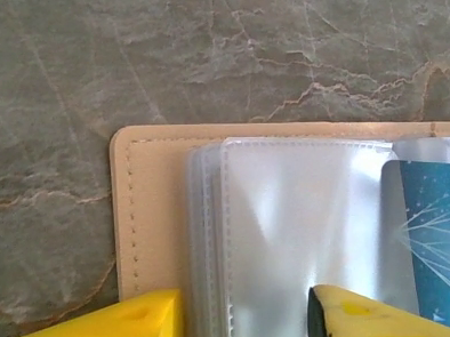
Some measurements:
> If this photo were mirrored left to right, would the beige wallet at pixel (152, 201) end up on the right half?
yes
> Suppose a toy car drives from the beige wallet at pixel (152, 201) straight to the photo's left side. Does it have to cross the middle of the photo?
no
